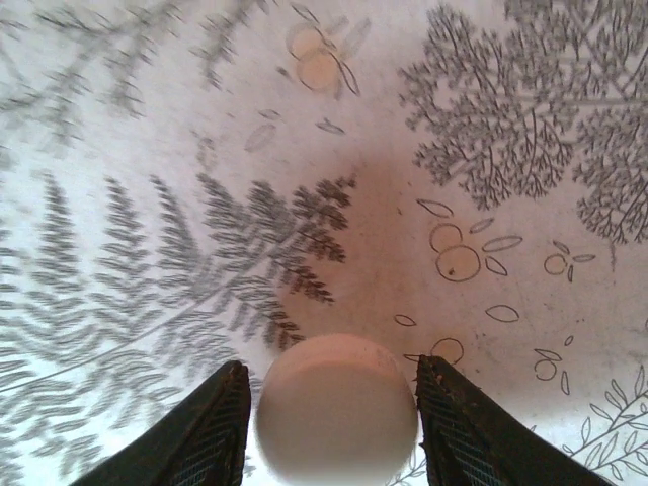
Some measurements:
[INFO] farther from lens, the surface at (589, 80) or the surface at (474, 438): The surface at (589, 80)
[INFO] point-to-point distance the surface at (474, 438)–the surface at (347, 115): 7.5 centimeters
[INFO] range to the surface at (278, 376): 9.2 centimeters
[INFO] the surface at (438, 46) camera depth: 9.4 centimeters
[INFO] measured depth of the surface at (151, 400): 11.4 centimeters
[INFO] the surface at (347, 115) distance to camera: 9.8 centimeters
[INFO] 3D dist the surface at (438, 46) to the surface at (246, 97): 4.9 centimeters
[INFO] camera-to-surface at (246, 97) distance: 9.9 centimeters
